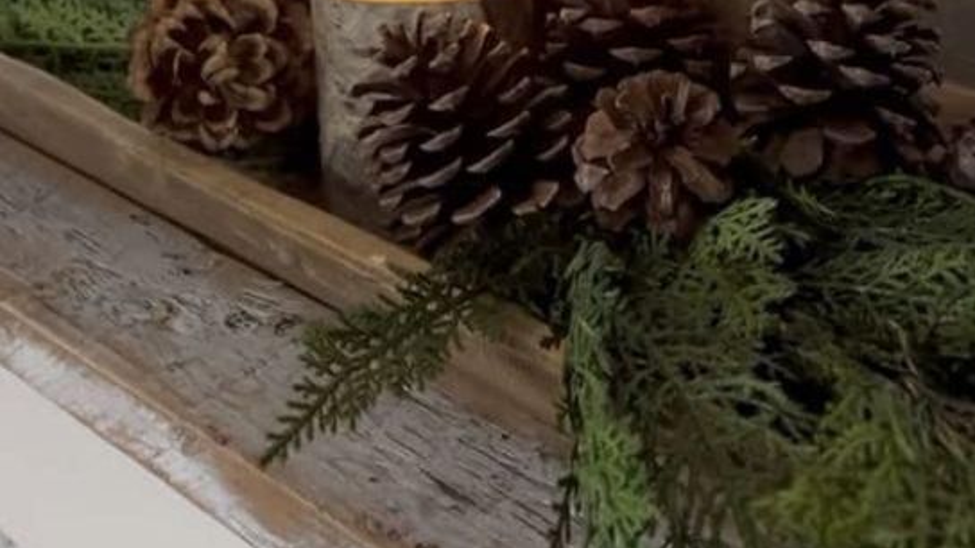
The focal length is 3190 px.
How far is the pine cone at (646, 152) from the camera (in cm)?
100.7
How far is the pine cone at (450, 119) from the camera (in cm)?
103.4
